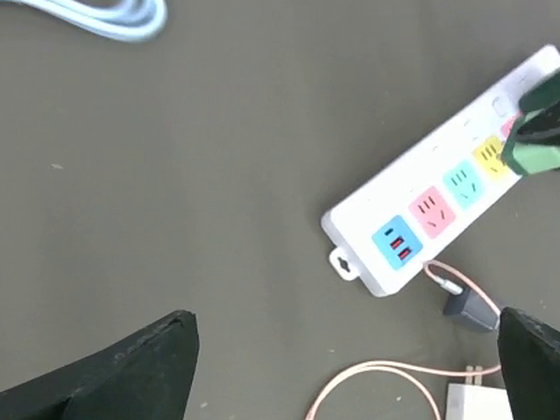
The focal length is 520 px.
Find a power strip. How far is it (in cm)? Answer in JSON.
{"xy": [396, 222], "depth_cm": 40.2}
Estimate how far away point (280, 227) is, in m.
0.40
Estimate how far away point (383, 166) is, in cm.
44.2
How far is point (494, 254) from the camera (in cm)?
46.7
